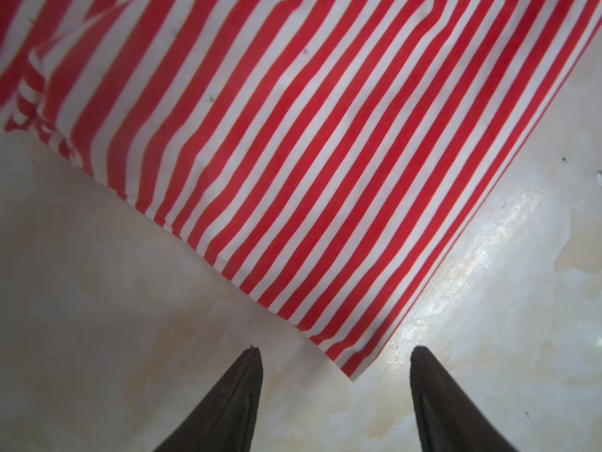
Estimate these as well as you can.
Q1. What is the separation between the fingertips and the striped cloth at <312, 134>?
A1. I'd put it at 3.3 in.

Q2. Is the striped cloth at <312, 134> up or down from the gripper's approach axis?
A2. Move up.

